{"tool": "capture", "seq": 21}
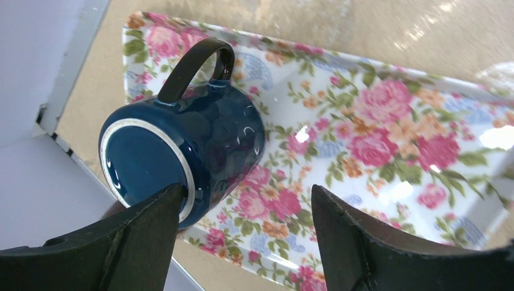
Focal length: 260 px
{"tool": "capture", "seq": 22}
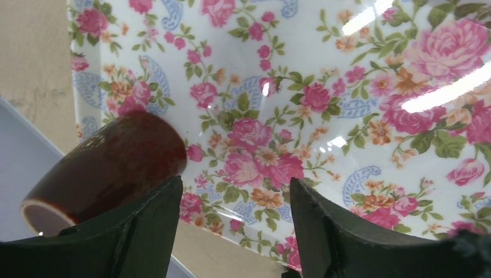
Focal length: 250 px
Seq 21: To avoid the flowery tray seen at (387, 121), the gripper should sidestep left.
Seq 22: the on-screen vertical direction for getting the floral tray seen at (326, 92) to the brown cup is down
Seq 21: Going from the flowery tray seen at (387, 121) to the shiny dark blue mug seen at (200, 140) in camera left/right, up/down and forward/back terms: 12.0 centimetres to the left, 1.3 centimetres down and 3.2 centimetres back.
